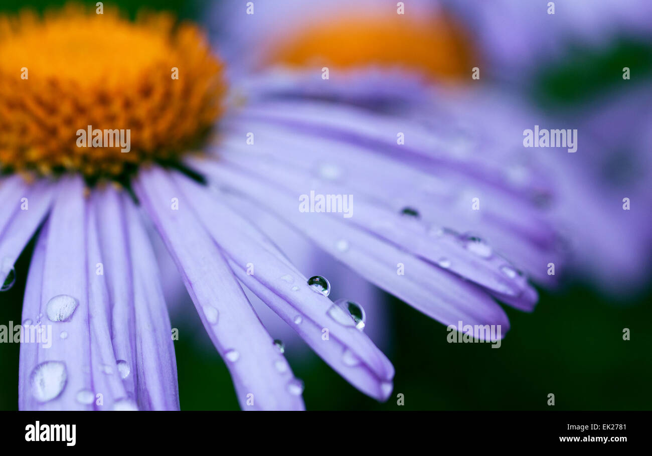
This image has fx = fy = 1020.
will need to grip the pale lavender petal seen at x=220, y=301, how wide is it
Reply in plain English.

The width across the pale lavender petal seen at x=220, y=301 works out to 0.1 in.

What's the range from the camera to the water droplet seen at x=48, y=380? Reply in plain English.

Along the camera's viewing axis, the water droplet seen at x=48, y=380 is 2.2 in out.

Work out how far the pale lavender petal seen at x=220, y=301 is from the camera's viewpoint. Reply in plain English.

As far as I can tell, the pale lavender petal seen at x=220, y=301 is 2.4 in from the camera.

